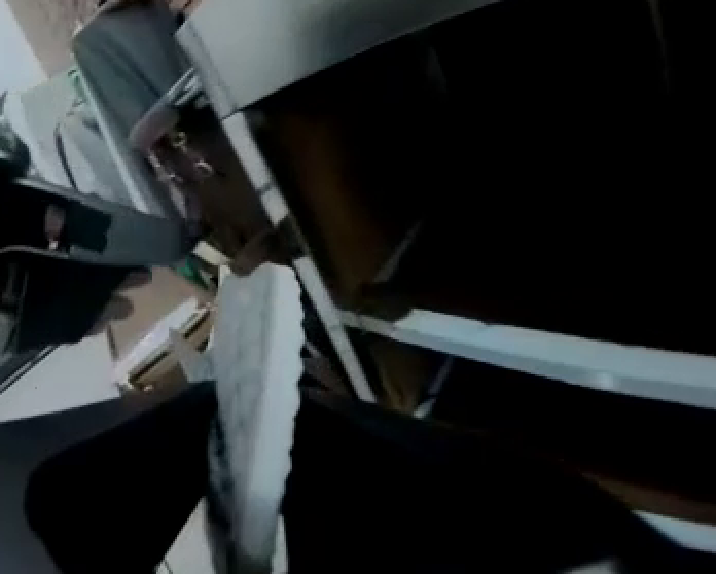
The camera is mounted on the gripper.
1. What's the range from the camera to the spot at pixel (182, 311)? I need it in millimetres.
Its depth is about 657 mm.
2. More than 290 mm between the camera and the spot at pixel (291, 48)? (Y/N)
N.
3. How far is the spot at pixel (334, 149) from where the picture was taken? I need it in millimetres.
About 288 mm.
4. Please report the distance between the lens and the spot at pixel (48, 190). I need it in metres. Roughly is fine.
It's 0.08 m away.
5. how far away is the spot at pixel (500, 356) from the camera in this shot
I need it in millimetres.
The depth is 265 mm.
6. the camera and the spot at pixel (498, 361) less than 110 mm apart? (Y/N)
N.
